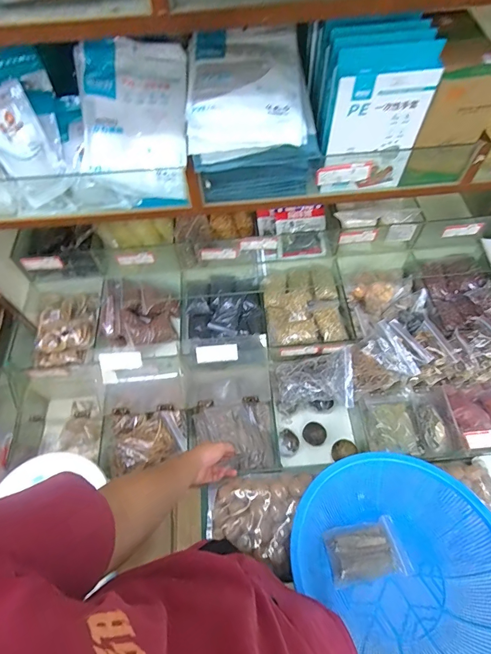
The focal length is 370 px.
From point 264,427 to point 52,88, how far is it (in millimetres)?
784

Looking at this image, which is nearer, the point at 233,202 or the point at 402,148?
the point at 402,148

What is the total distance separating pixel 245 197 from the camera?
0.649m

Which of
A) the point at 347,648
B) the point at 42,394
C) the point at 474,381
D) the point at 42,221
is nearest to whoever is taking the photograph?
the point at 347,648

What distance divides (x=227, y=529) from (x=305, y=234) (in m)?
0.677

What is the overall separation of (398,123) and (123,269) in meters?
0.669

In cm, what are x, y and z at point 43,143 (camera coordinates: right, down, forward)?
(-30.8, -28.1, 55.9)

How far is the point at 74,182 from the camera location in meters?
0.602

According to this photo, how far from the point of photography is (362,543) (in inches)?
26.38

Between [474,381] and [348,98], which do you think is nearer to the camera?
[348,98]

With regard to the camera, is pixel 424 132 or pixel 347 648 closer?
pixel 347 648

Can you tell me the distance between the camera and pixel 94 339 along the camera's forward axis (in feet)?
2.930

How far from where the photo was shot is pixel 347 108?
20.39 inches

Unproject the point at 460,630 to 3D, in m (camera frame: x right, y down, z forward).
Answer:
(0.333, 0.471, 0.567)

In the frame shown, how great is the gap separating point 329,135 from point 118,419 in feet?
2.435

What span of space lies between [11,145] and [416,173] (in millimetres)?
650

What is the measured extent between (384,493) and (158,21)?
835mm

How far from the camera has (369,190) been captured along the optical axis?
2.134ft

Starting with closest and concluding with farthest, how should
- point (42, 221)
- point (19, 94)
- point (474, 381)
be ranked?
1. point (19, 94)
2. point (42, 221)
3. point (474, 381)

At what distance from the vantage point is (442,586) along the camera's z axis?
2.074 feet

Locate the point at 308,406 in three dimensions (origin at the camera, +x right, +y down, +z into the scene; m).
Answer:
(0.160, 0.202, 0.931)

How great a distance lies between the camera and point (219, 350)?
82.0cm

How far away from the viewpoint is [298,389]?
825 mm
